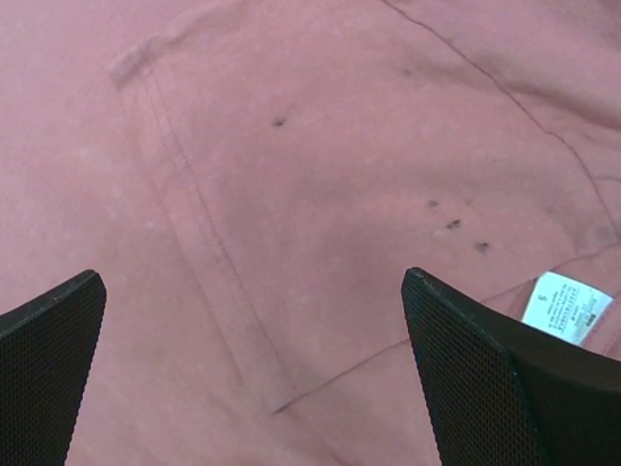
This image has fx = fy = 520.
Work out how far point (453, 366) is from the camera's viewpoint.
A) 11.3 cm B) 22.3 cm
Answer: A) 11.3 cm
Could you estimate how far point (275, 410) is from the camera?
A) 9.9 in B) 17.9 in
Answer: A) 9.9 in
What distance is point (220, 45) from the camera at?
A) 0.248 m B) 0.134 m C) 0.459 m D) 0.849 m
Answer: A) 0.248 m
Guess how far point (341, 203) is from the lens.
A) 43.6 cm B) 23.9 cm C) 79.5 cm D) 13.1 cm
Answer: B) 23.9 cm
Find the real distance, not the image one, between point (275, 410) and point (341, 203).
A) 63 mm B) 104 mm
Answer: B) 104 mm
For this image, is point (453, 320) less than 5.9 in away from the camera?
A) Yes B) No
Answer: A) Yes
